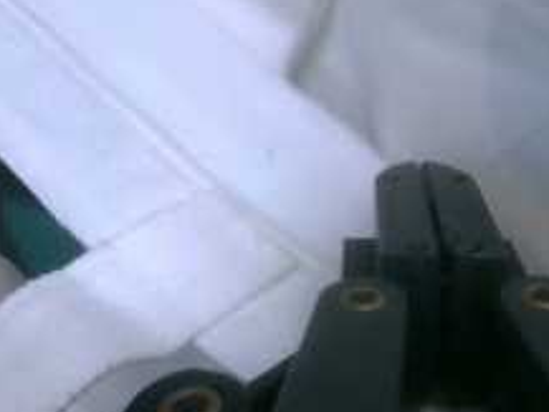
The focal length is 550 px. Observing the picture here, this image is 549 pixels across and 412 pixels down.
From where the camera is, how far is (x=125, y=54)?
0.15 meters

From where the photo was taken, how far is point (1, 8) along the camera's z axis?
167 millimetres

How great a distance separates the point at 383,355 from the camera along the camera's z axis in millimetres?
58

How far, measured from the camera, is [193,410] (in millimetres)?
59

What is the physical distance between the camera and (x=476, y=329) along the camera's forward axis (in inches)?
2.86

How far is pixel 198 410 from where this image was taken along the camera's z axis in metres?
0.06

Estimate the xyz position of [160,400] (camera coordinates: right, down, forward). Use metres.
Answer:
(-0.011, 0.019, 0.059)

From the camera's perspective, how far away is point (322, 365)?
58 millimetres

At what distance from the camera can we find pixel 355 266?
0.266ft

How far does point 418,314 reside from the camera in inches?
2.88
